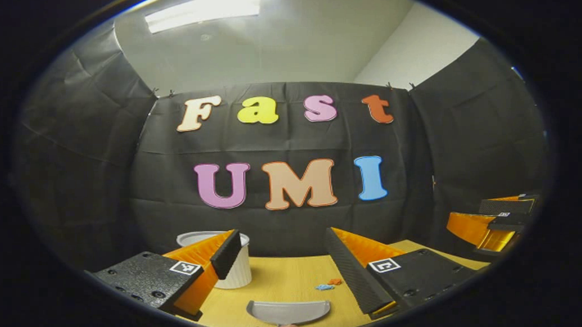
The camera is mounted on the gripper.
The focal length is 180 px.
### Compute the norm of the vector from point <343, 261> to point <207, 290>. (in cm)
9 cm

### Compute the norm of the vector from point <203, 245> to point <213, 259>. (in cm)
2 cm

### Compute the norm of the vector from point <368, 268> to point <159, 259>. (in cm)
11 cm

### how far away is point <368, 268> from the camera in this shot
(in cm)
7 cm

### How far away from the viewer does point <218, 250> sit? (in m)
0.10 m

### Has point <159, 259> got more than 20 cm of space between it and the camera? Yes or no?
no

